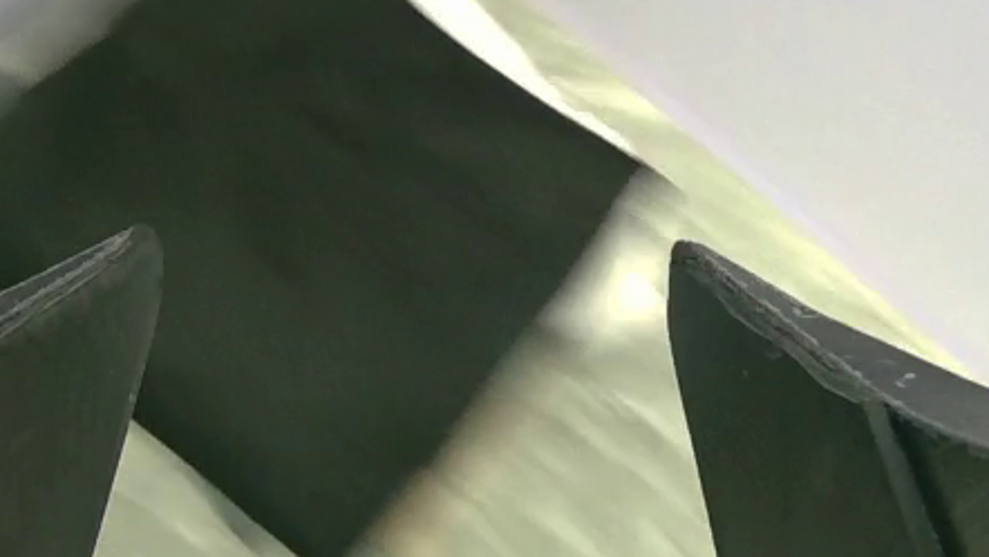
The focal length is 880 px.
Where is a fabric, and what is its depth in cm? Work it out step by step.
Position in the image: (372, 213)
Edge pixels: (78, 56), (489, 377)
Span in the image = sqrt((489 - 78)^2 + (377 - 56)^2) = 521 px
Real span ≈ 22.6 cm
Depth = focal length * real span / span in the image = 880 * 22.6 / 521 = 38.2 cm
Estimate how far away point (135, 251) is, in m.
0.14
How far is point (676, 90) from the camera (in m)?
0.54
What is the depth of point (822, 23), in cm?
42.9
